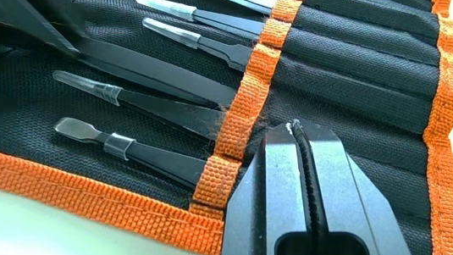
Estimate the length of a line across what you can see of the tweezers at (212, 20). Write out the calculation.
Physical span ≈ 5.1 cm
Opposite edges: (139, 4), (261, 31)
Apparent span = √((261 - 139)² + (31 - 4)²) = 125 px
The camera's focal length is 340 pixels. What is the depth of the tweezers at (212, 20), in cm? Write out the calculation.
Distance from the camera = focal length × physical span / apparent span = 340 × 5.1 / 125 = 13.9 cm
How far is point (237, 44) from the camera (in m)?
0.123
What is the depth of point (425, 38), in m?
0.134
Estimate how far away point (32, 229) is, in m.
0.091
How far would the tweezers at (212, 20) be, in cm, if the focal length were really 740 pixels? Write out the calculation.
Distance from the camera = focal length × physical span / apparent span = 740 × 5.1 / 125 = 30.2 cm
